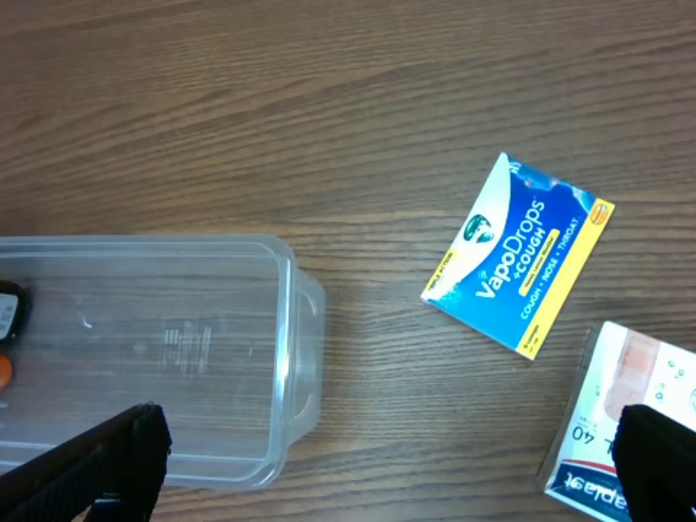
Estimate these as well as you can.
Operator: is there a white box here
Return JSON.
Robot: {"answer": true}
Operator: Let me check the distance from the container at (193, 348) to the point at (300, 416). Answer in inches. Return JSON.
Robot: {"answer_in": 4}
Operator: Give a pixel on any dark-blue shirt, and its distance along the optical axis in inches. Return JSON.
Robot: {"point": null, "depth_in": null}
